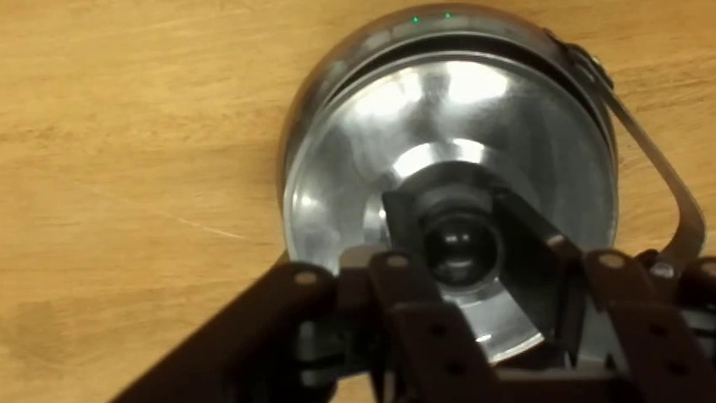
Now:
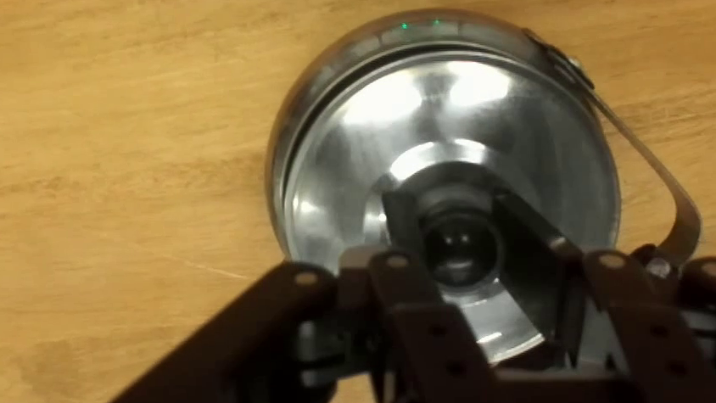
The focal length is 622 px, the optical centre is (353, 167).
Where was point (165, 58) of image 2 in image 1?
[169, 6]
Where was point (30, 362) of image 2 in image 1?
[11, 324]
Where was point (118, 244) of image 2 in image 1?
[110, 200]
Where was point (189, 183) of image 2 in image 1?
[188, 137]
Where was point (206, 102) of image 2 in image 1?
[209, 52]
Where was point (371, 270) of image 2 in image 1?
on the gripper
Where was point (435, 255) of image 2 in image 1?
moved
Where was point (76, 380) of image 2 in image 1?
[59, 344]
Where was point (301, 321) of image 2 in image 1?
on the gripper
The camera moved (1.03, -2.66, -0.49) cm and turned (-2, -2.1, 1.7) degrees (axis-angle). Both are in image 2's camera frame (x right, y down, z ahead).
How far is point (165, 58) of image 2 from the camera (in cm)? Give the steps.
Match in image 1: (169, 6)
Lens distortion: small
Corrected for the turn = (169, 6) rotated by (2, 2.1, -1.7) degrees = (187, -10)
Disparity in y = -10 - 58 = -68 px
Pixels from centre = -10 - 167 = -177 px
Depth = (focal length * move down - pixels from centre * move ahead) / disparity = (622 * (-2.66) - (-177) * (-0.49)) / (-68) = (-1654.52 - 86.73) / (-68) = -1741.25 / (-68) = 25.6 cm
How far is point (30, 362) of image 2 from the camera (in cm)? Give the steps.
Match in image 1: (11, 324)
Lens distortion: small
Corrected for the turn = (11, 324) rotated by (2, 2.1, -1.7) degrees = (47, 308)
Disparity in y = 308 - 362 = -54 px
Pixels from centre = 308 - 167 = 141 px
Depth = (focal length * move down - pixels from centre * move ahead) / disparity = (622 * (-2.66) - 141 * (-0.49)) / (-54) = (-1654.52 - (-69.09)) / (-54) = -1585.43 / (-54) = 29.4 cm
